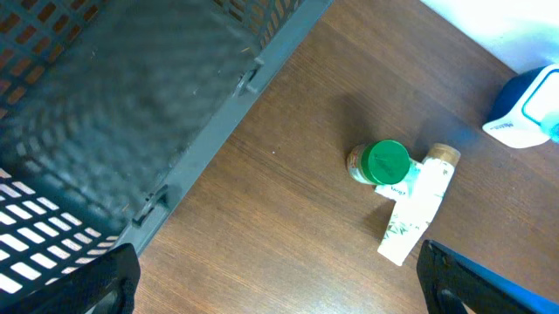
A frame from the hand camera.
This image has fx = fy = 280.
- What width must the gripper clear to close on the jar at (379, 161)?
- 6.0 cm
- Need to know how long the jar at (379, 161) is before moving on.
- 9.6 cm
